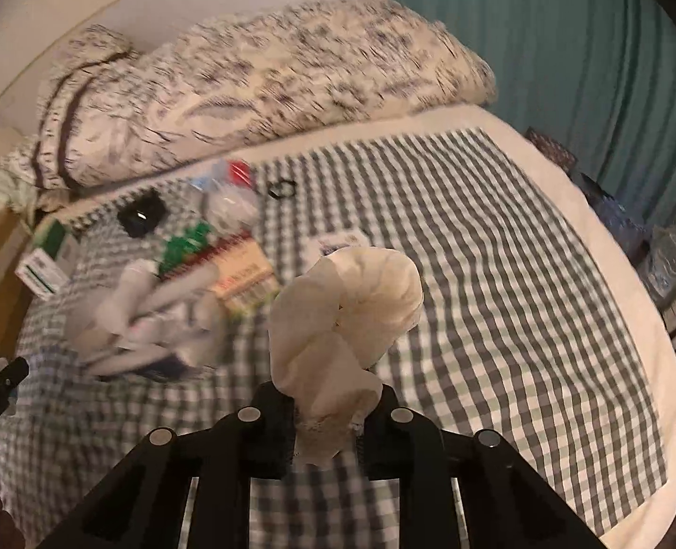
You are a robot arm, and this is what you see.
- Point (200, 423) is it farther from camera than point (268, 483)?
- yep
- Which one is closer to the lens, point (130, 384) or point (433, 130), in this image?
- point (130, 384)
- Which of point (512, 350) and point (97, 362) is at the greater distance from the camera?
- point (512, 350)
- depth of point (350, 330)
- 10.8 centimeters
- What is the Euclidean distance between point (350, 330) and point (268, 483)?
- 14.3 centimeters
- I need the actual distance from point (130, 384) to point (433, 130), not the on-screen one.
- 58.2 centimeters
